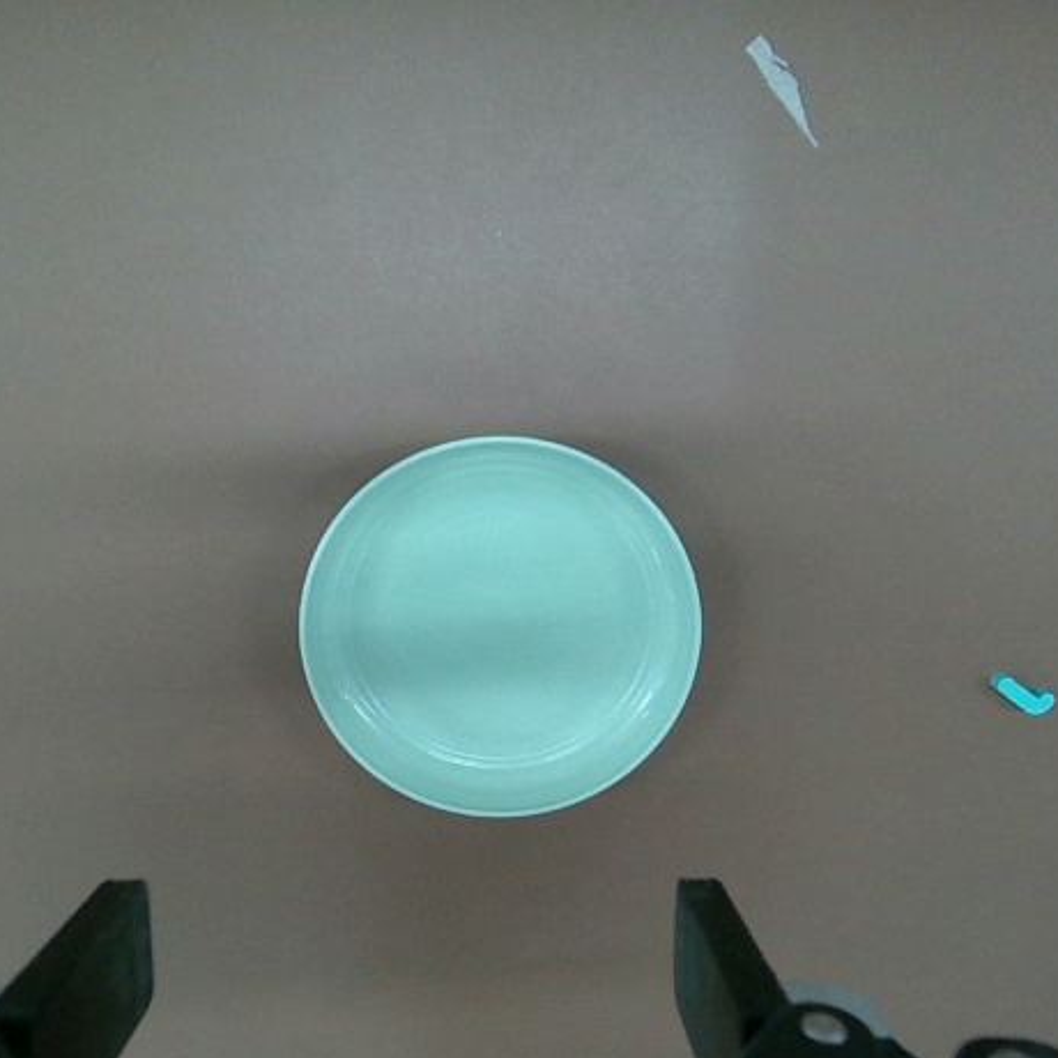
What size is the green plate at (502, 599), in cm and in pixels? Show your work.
Physical span ≈ 19.7 cm
Opposite edges: (300, 626), (700, 626)
Span in pixels = 700 - 300 = 400 px
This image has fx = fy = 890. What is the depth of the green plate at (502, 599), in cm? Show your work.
Depth = focal length × physical span / span in pixels = 890 × 19.7 / 400 = 43.8 cm
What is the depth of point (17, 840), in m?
0.500
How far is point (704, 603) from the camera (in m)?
0.461
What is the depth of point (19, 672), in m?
0.474
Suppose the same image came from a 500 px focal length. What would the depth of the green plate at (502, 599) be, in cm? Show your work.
Depth = focal length × physical span / span in pixels = 500 × 19.7 / 400 = 24.6 cm
